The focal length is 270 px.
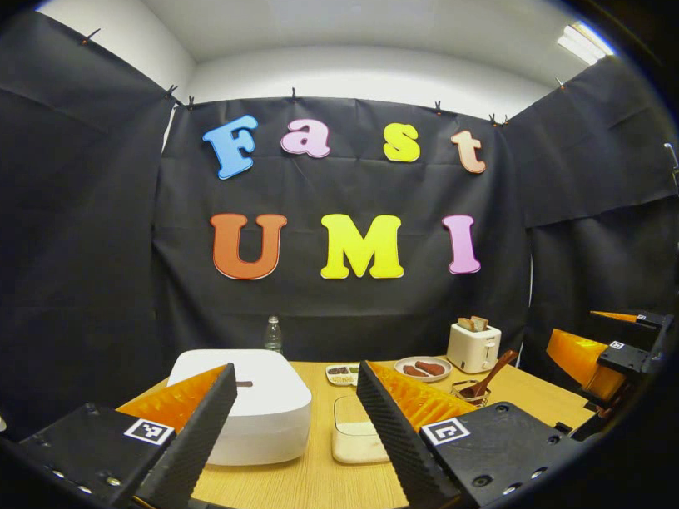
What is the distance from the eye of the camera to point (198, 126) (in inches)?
38.82

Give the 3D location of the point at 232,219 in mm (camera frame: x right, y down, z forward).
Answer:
(-418, -159, 976)

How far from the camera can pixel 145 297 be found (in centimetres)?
80.5

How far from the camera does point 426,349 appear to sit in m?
1.023

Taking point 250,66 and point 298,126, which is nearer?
point 298,126

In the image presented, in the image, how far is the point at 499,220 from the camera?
1.097 m

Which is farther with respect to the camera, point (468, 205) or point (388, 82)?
point (388, 82)

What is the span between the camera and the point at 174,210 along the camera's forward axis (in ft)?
3.018

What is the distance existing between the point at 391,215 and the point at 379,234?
0.103 m

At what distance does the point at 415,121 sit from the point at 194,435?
4.632 ft

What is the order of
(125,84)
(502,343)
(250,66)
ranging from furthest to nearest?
(250,66) → (502,343) → (125,84)

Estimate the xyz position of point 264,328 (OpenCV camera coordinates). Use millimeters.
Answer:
(-280, 324, 945)

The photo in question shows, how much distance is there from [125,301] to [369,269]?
94.5cm

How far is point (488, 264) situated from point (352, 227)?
0.653 metres

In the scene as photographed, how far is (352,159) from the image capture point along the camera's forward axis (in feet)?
3.535

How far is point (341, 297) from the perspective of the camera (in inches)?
39.52

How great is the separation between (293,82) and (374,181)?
0.978 m

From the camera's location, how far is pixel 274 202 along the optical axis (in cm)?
101.3

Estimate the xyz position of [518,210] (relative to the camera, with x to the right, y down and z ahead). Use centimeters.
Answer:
(90.6, -23.8, 109.1)

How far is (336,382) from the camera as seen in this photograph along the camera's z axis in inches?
26.10

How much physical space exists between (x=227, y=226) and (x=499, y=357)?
1.355m

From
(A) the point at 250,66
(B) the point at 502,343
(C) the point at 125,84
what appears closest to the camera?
(C) the point at 125,84
